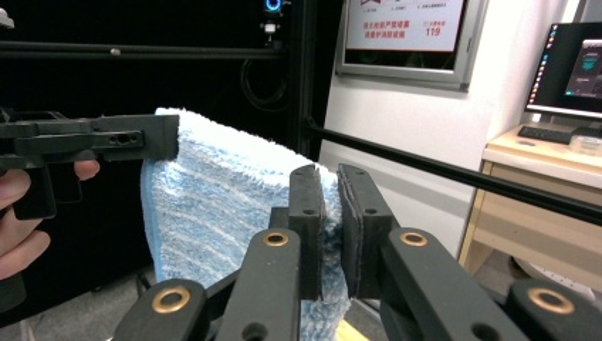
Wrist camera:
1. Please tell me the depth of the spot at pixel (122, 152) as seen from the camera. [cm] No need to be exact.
17 centimeters
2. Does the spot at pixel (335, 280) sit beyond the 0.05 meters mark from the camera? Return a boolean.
True
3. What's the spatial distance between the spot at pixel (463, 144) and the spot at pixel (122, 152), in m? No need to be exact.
1.25 meters
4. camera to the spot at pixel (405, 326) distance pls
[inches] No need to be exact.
3 inches
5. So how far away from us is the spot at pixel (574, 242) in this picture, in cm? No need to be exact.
104 centimeters
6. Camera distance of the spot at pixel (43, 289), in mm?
1122 millimeters
